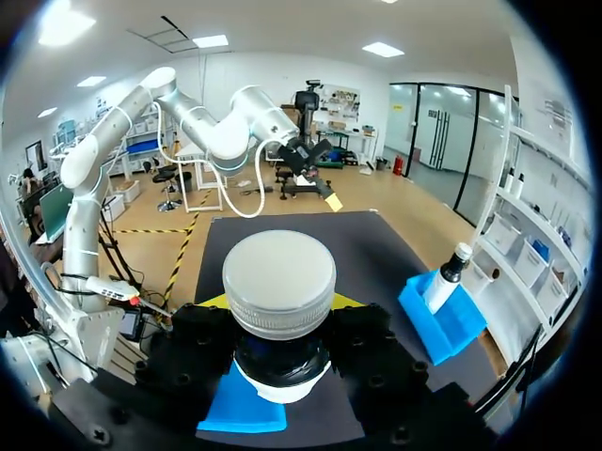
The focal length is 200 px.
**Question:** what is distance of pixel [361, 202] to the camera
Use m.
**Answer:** 2.68 m

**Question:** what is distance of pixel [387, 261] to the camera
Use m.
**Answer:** 0.56 m

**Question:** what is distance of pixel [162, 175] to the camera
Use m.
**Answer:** 2.11 m

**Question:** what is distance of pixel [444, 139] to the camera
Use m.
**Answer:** 2.64 m

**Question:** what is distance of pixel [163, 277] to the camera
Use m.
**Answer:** 1.32 m

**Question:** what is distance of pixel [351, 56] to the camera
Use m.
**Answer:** 3.18 m

